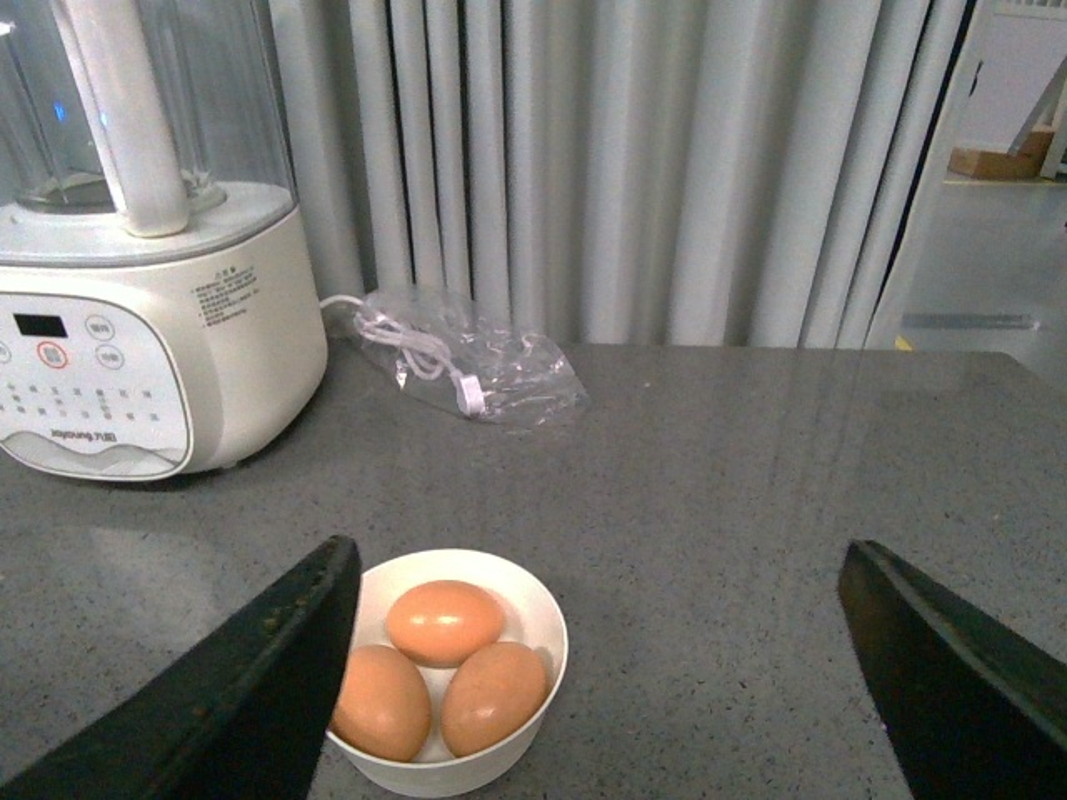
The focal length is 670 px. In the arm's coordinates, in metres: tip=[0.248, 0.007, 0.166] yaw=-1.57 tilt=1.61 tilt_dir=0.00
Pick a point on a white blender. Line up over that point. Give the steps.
White blender: at (164, 340)
Spot straight below the gripper: below the picture
Error right in the picture ≈ -0.229 m
Error up in the picture ≈ 0.285 m
Picture right, in the arm's axes = (cos(yaw), sin(yaw)) = (cos(-1.57), sin(-1.57)) = (0.001, -1.000)
Picture up, in the arm's axes = (-sin(yaw), cos(yaw)) = (1.000, 0.001)
Move = error right · picture right + error up · picture up = -0.229 · (0.001, -1.000) + 0.285 · (1.000, 0.001) = (0.285, 0.229) m
Target = tip + move = (0.248, 0.007) + (0.285, 0.229) = (0.533, 0.236) m
Distance to move = √(0.285² + 0.229²) = 0.366 m
Lined up before moving (within 0.02 m)? 0.366 ≥ 0.02, so no
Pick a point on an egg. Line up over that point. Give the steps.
Egg: at (384, 700)
Spot straight below the gripper: below the picture
Error right in the picture ≈ -0.075 m
Error up in the picture ≈ 0.110 m
Picture right, in the arm's axes = (cos(yaw), sin(yaw)) = (cos(-1.57), sin(-1.57)) = (0.001, -1.000)
Picture up, in the arm's axes = (-sin(yaw), cos(yaw)) = (1.000, 0.001)
Move = error right · picture right + error up · picture up = -0.075 · (0.001, -1.000) + 0.110 · (1.000, 0.001) = (0.110, 0.075) m
Target = tip + move = (0.248, 0.007) + (0.110, 0.075) = (0.358, 0.082) m
Distance to move = √(0.110² + 0.075²) = 0.133 m
Lined up before moving (within 0.02 m)? 0.133 ≥ 0.02, so no
